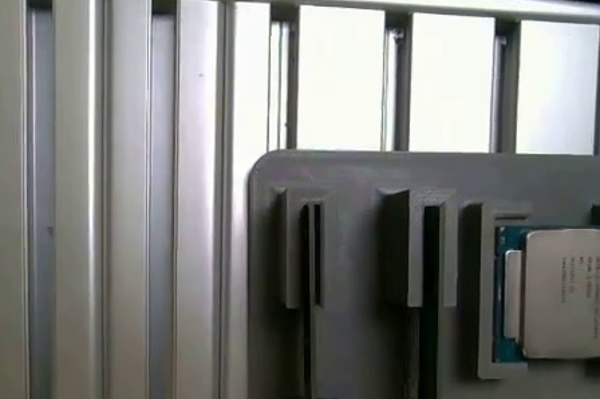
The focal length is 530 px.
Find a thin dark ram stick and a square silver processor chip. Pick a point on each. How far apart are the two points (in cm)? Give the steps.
Thin dark ram stick: at (311, 299), depth ≈ 15.2 cm
Square silver processor chip: at (572, 292), depth ≈ 16.9 cm
Gap in the image plane ≈ 8.6 cm
Depth gap = 16.9 - 15.2 = 1.7 cm
Straight-line distance = √(gap in the image plane² + depth gap²) = √(8.6² + 1.7²) = 8.8 cm
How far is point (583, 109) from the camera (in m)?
0.19
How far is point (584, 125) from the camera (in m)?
0.19
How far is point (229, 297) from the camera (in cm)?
18.2
